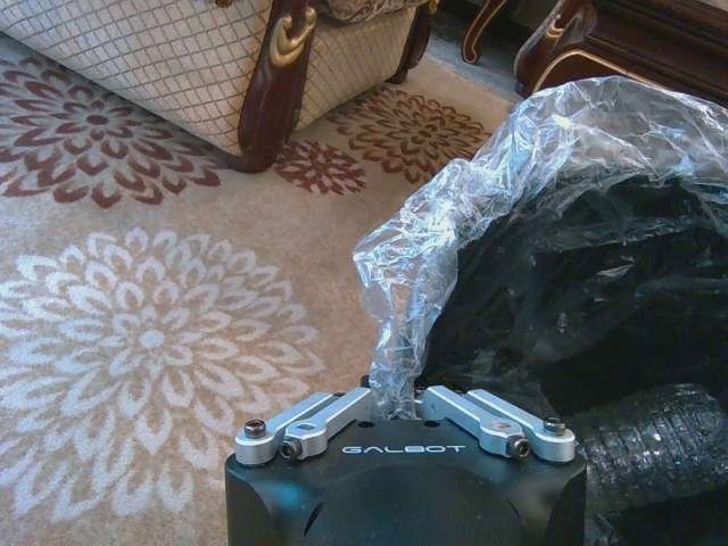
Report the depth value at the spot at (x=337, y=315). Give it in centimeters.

72.6 cm

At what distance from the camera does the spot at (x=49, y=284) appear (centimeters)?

61.7 cm

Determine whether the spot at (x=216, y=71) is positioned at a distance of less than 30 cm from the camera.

no

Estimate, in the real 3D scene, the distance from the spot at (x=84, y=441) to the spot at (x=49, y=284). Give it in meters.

0.248 m

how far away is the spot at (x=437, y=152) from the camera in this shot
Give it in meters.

1.250 m

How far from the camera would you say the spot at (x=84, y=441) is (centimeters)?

49.3 cm

